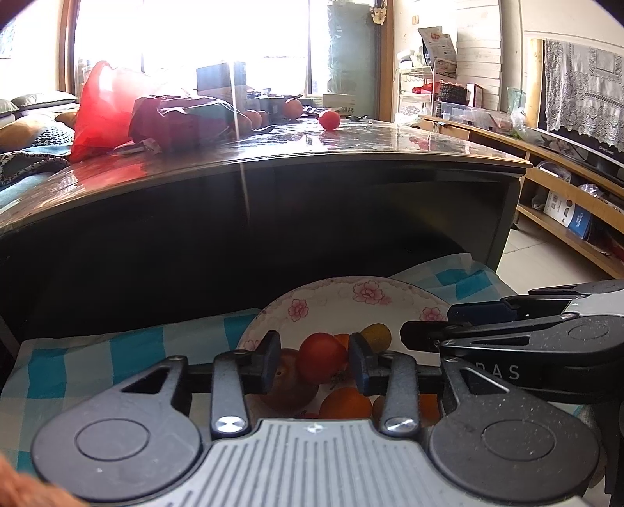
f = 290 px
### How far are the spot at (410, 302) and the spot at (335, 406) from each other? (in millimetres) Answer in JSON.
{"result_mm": 119}

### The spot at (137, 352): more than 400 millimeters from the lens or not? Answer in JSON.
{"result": false}

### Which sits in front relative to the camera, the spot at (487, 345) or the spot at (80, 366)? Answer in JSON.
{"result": "spot at (487, 345)"}

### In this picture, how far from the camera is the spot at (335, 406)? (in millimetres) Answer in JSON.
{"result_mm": 159}

